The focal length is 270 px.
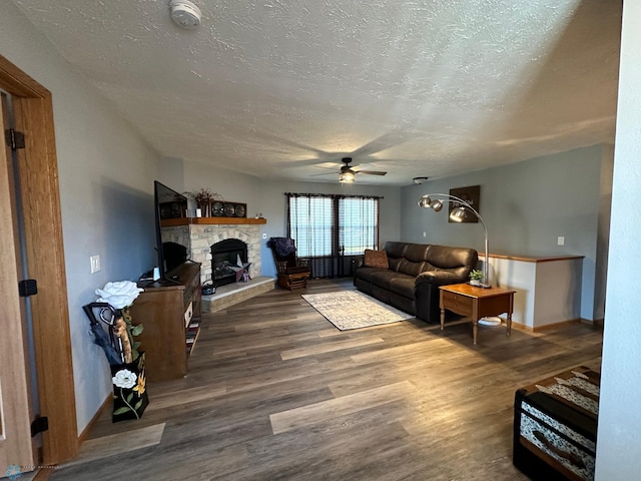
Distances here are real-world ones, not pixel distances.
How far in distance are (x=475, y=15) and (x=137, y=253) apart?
333 centimetres

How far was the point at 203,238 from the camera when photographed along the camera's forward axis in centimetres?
446

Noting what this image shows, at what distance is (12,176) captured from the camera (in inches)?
54.9

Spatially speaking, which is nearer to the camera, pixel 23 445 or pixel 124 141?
pixel 23 445

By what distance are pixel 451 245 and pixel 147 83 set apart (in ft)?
18.4

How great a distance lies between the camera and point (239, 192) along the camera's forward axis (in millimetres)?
5203

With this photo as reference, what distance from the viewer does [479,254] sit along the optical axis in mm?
4188

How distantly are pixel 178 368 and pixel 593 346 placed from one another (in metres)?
4.31

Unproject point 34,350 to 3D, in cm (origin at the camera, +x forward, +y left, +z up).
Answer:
(149, 161, -62)

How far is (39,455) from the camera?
4.99 feet

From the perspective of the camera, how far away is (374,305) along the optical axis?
445cm

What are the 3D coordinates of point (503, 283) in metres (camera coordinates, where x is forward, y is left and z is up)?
(3.70, -2.54, -0.59)

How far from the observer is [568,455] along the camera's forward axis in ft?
4.20

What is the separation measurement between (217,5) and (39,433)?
248 centimetres

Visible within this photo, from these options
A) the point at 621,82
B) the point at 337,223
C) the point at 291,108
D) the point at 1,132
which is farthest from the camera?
the point at 337,223

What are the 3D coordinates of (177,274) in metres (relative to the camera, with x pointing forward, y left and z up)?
(3.00, 1.61, -0.38)

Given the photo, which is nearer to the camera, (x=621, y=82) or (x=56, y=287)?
(x=621, y=82)

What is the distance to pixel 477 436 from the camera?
173 cm

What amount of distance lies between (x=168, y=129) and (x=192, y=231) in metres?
1.79

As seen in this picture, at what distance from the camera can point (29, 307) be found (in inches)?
58.0

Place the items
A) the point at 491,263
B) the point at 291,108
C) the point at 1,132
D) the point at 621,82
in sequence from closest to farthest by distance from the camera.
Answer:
the point at 621,82 < the point at 1,132 < the point at 291,108 < the point at 491,263

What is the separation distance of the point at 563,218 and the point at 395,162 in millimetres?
2470

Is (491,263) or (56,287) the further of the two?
(491,263)
